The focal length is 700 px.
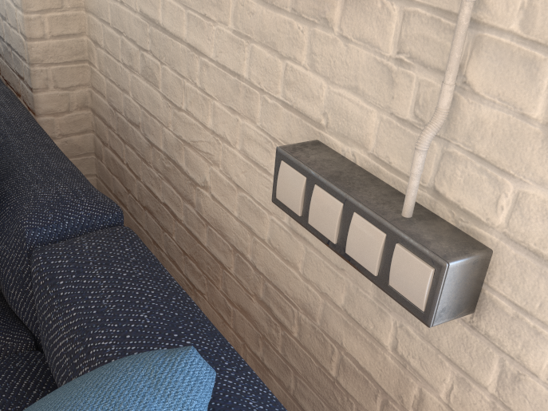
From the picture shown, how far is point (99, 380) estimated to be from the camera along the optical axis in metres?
0.85

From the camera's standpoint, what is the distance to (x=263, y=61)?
131 cm

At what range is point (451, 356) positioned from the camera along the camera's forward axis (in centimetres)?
100

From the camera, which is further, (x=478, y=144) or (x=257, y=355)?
(x=257, y=355)

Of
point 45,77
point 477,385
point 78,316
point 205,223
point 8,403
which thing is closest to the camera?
point 477,385

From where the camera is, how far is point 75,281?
3.86 ft

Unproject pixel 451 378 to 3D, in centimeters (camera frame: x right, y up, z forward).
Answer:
(26, -25, 101)

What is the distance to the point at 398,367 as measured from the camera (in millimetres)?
1110

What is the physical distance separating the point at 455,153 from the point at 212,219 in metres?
0.77

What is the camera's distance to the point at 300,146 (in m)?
1.17

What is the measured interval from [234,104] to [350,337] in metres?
0.52

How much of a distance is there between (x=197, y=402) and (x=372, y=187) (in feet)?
1.37

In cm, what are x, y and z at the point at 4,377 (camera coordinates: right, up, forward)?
(-51, -32, 126)

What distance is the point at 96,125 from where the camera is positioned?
7.24 ft

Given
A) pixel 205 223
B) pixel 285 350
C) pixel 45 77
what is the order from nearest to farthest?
pixel 285 350 < pixel 205 223 < pixel 45 77

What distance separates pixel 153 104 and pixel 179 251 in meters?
0.38

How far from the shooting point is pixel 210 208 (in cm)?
161

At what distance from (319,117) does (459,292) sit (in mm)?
412

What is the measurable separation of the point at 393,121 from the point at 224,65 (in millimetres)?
506

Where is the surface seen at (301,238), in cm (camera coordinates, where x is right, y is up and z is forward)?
(5, -6, 130)

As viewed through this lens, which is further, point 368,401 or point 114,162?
point 114,162

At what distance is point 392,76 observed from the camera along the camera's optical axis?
1024 millimetres

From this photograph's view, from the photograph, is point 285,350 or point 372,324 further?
point 285,350
